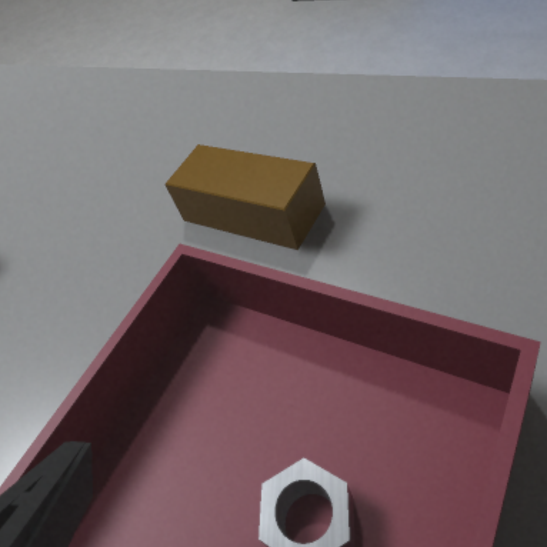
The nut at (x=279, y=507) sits 13 cm from the camera.
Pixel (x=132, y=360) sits 15 cm from the camera.
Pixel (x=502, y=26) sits 140 cm from the camera.
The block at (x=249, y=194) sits 18 cm from the camera.
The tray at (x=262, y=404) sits 15 cm from the camera.
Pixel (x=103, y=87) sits 29 cm from the camera.
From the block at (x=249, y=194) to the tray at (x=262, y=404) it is 7 cm.
